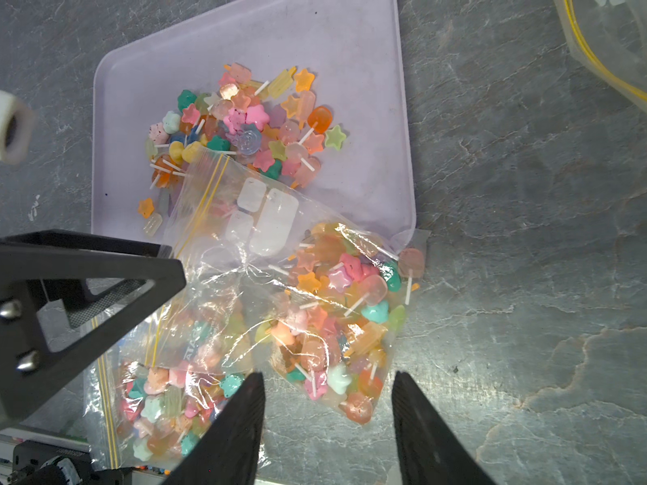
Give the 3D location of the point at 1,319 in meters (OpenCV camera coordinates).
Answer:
(-0.115, 0.026, 0.098)

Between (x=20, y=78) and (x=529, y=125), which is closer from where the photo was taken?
(x=529, y=125)

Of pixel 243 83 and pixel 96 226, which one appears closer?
pixel 243 83

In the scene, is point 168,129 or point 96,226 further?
point 96,226

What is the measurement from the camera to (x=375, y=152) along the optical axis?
0.252 m

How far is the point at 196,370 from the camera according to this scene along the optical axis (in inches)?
10.77

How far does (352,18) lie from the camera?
0.875 feet

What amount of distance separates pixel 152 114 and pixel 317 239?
0.277m

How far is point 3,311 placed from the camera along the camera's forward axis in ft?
0.321

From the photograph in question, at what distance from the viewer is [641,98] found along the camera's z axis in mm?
200

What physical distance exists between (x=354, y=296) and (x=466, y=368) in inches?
4.17

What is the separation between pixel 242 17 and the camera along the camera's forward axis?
0.310 meters

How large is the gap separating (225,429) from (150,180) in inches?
13.72

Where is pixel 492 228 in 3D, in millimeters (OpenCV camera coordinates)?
(140, -11, 224)

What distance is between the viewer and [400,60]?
0.796ft

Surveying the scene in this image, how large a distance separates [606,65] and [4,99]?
382 millimetres

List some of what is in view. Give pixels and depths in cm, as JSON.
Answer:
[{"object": "lilac tray", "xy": [377, 63], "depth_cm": 25.7}]

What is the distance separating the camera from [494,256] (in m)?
0.223
